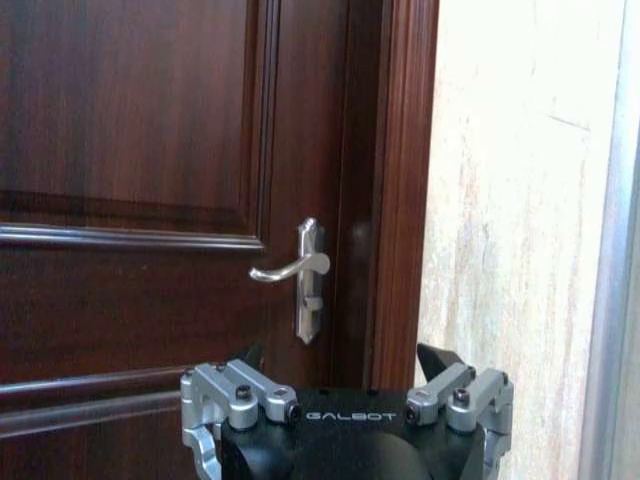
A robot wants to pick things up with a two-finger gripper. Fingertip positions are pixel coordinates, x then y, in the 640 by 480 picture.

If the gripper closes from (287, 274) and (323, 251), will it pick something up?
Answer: No

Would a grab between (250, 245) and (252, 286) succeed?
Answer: No

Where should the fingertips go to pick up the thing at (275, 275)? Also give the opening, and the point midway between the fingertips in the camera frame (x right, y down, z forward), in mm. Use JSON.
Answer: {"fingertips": [[285, 250], [287, 281]], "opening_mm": 35, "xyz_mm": [-58, 25, 480]}

